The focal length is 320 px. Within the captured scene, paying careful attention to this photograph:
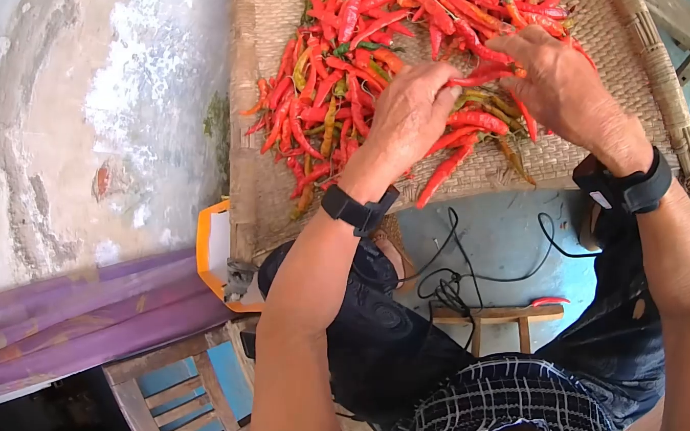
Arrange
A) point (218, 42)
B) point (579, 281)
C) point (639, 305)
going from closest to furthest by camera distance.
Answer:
point (639, 305) → point (579, 281) → point (218, 42)

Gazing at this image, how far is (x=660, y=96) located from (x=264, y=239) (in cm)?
56.9

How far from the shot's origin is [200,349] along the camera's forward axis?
0.530 metres

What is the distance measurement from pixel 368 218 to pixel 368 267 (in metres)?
0.165

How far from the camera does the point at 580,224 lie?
1.819ft

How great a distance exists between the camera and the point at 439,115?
0.281 meters

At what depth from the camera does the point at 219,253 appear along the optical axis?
0.676 m

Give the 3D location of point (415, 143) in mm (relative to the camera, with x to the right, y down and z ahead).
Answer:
(63, -65, 274)

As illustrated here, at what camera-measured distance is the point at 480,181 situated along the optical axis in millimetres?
347

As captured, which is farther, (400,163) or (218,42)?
(218,42)

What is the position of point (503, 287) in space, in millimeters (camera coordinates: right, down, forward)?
(365, 175, 655)

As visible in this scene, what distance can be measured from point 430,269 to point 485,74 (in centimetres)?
51.0

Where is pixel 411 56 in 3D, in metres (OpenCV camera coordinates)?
(0.086, -0.227, 0.400)

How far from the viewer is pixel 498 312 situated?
64.2 centimetres

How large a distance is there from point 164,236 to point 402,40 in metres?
0.599

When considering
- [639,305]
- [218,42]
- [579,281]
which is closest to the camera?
[639,305]

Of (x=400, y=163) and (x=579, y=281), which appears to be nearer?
(x=400, y=163)

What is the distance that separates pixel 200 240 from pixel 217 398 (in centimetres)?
33.7

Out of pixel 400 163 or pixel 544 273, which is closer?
pixel 400 163

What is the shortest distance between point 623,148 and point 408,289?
602 millimetres

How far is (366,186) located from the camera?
0.905ft

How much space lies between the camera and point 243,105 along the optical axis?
17.10 inches

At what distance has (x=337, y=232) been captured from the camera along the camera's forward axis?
0.281m
